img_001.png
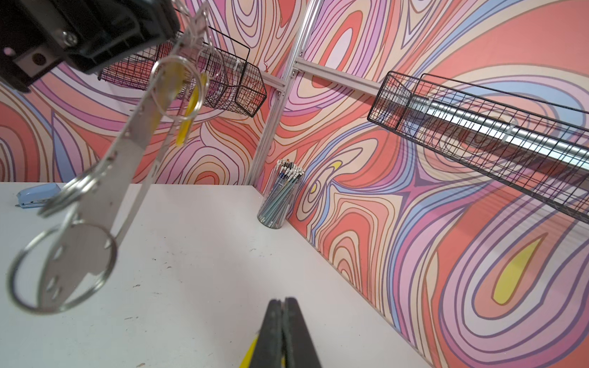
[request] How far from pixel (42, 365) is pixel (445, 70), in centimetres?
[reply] Best guess: 83.4 centimetres.
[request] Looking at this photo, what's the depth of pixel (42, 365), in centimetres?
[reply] About 26.1 centimetres.
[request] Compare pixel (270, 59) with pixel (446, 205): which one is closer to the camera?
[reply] That would be pixel (446, 205).
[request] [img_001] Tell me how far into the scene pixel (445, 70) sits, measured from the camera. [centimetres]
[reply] Roughly 56.6 centimetres from the viewpoint.
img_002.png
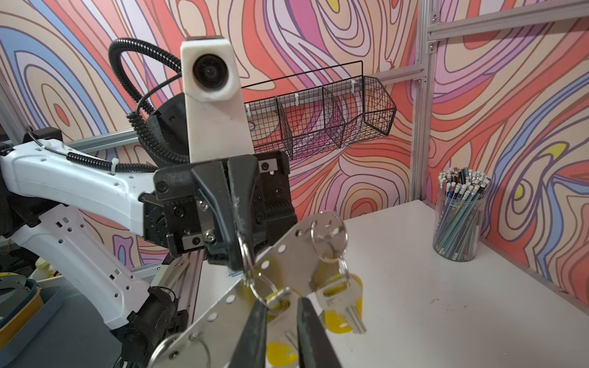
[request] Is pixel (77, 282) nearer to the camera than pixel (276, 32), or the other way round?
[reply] The nearer one is pixel (77, 282).
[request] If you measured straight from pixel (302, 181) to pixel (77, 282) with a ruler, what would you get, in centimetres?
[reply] 54.9 centimetres
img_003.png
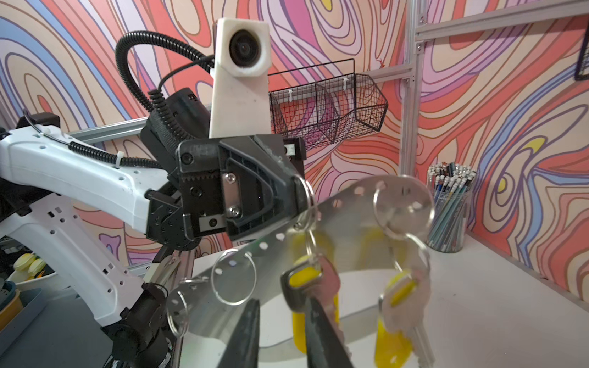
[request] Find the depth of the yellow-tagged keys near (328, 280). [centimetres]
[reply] 9.8 centimetres.
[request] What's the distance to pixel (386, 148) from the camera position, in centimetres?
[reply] Pixel (386, 148) sits about 79.6 centimetres away.
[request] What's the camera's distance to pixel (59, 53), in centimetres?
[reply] Depth: 47.3 centimetres.
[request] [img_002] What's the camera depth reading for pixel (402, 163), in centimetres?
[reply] I'd estimate 80.0 centimetres.
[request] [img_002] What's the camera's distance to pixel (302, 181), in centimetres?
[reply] Approximately 73.9 centimetres.
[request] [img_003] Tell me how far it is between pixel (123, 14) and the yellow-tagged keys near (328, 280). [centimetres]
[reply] They're about 66.4 centimetres apart.
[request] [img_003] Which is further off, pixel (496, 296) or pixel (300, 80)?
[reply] pixel (300, 80)
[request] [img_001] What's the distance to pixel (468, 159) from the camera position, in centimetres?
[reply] Approximately 53.9 centimetres.
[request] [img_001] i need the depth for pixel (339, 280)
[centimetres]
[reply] Pixel (339, 280) sits about 64.3 centimetres away.
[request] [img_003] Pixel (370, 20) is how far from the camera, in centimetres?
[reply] Somewhere near 63.7 centimetres.
